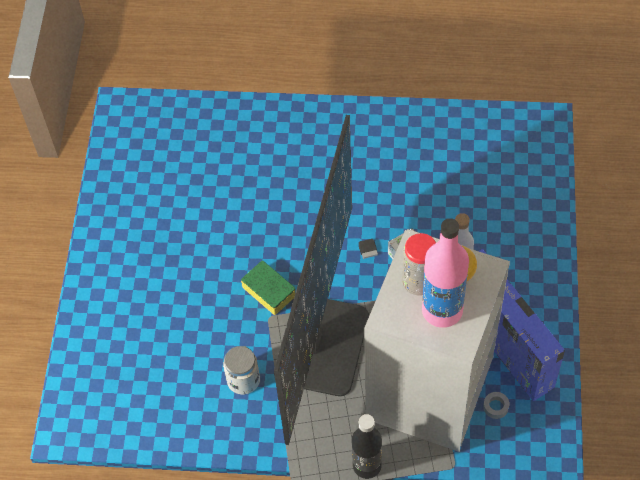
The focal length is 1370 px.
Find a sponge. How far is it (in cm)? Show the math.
Location: (268, 287)
Endpoints: (249, 271), (286, 303)
Size in the image = √((286 − 249)² + (303 − 271)²) = 49 px
Real size ≈ 11.2 cm
Depth = focal length × real size ÷ size in the image = 1370 × 11.2 ÷ 49 = 313.1 cm
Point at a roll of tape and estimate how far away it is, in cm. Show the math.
Location: (494, 412)
Endpoints: (496, 392), (496, 418)
Size in the image = 418 − 392 = 26 px
Real size ≈ 5.6 cm
Depth = focal length × real size ÷ size in the image = 1370 × 5.6 ÷ 26 = 295.1 cm
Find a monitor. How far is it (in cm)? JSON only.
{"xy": [310, 301], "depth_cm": 266.0}
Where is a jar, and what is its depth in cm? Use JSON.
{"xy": [415, 262], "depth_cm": 245.4}
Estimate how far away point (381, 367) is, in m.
2.64
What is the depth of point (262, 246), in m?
3.12
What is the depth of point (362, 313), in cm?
300.6
